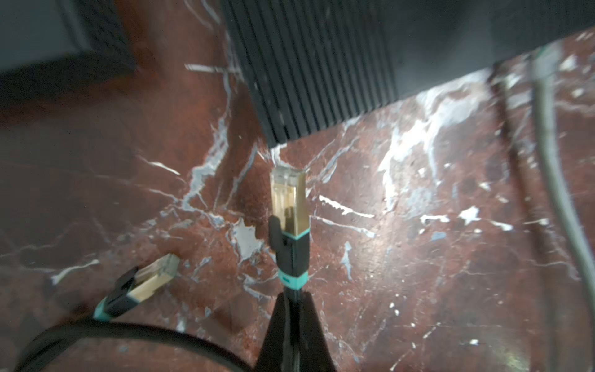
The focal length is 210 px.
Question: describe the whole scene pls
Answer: A close-up wrist view looks down on a reddish-brown marbled surface with white veins. Two cable connectors with metallic, black and teal parts are in view, one in the middle near the dark gripper tips and one at lower left. A black ribbed device is at the top, another dark object is at upper left, and a grey cable runs down the right side.

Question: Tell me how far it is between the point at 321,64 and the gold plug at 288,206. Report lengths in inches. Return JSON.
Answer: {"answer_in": 1.9}

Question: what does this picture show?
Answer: A gripper's view of a cable connector with teal bands near a black ribbed device, above a reddish marbled surface with another connector and cables around.

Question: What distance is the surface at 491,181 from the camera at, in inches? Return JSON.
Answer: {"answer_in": 4.5}

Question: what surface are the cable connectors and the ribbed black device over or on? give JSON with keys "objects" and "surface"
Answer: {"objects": ["cable connectors", "ribbed black device"], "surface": "reddish-brown marbled surface"}

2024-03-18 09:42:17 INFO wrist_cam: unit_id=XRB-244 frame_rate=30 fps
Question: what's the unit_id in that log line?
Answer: XRB-244

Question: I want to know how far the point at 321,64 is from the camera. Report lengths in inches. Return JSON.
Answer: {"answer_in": 2.8}

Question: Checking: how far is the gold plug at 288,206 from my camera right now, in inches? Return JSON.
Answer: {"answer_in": 2.8}

